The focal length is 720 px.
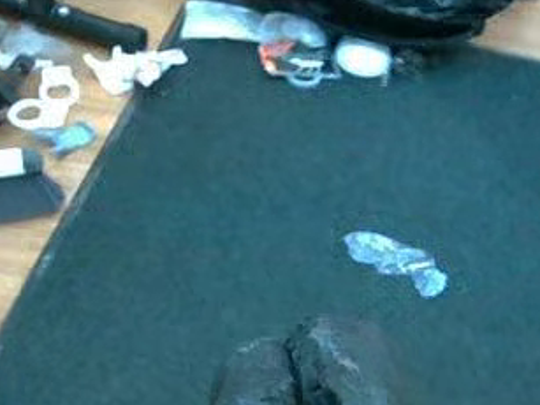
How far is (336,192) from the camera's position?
1.08 meters

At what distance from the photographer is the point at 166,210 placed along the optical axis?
1.03 m

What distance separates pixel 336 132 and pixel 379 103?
4.29 inches

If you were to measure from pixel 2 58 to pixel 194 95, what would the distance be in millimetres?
324

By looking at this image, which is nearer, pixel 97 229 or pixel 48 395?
pixel 48 395

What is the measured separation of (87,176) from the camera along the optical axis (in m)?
1.06

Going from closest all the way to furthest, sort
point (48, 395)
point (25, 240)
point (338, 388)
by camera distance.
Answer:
point (338, 388) → point (48, 395) → point (25, 240)

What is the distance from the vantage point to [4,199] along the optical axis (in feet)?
3.18

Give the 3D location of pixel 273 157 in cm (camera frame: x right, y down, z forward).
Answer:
(0.5, -6.8, 111.3)

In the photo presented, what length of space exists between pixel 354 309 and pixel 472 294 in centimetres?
16.7

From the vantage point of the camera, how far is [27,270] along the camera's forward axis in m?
0.94

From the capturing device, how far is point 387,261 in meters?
1.00

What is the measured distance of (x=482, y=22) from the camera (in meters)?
1.25

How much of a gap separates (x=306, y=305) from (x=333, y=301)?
0.04 m

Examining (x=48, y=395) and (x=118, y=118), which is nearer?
(x=48, y=395)

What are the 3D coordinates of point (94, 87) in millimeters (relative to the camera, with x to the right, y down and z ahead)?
(-289, -188, 1183)

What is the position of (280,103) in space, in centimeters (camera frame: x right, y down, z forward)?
(1.7, -16.3, 119.5)

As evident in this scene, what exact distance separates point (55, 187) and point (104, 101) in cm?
21.8

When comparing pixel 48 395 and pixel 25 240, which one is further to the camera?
pixel 25 240

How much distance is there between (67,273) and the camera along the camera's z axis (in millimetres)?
946

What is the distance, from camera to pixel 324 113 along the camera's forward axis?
1188 mm

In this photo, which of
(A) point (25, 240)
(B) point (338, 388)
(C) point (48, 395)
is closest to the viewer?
(B) point (338, 388)

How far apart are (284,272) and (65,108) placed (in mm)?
452
